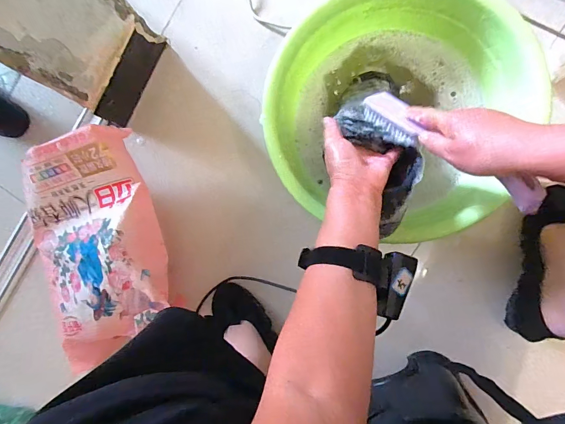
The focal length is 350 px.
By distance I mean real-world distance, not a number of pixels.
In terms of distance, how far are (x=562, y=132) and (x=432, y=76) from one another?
274 mm

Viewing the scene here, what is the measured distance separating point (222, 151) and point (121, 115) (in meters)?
0.20

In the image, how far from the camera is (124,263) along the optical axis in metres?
0.50

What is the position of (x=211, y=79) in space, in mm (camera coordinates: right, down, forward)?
(-136, -248, 640)

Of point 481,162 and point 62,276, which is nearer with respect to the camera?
point 481,162

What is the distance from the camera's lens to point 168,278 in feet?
1.89

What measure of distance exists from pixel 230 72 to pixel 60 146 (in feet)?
1.05

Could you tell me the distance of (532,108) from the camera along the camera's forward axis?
18.77 inches

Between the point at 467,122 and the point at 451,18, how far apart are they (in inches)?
9.07

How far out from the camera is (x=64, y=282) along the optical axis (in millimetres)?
580

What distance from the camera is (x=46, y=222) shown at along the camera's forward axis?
0.57m

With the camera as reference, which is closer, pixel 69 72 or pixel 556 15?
pixel 69 72

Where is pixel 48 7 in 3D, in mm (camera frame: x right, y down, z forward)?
(-292, -254, 406)

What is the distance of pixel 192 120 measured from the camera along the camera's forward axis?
64.7 cm

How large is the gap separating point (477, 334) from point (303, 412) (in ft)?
1.56

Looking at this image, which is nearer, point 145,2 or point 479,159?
point 479,159

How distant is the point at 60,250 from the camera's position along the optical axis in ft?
1.84

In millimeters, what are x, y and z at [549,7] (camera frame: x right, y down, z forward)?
(426, -329, 598)

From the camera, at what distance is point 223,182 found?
2.053 feet

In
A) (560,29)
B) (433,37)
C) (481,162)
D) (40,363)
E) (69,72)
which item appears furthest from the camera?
(40,363)

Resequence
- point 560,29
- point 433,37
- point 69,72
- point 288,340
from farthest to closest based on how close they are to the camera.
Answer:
point 560,29 > point 433,37 > point 69,72 > point 288,340

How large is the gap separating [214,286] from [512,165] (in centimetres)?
46.8

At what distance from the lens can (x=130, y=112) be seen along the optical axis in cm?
63.4
